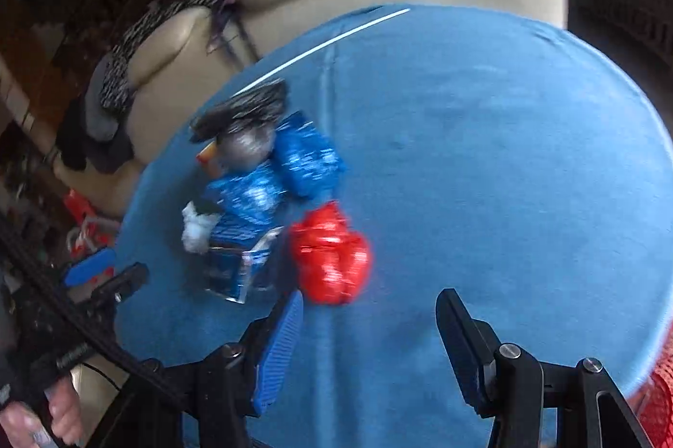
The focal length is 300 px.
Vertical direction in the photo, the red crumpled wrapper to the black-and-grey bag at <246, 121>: up.
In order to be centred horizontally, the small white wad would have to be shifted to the right.
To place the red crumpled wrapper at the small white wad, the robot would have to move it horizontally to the left in the image.
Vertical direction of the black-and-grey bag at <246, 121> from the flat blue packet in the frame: up
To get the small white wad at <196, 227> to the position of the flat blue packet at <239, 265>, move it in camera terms 87 mm to the right, 23 mm down and 77 mm back.
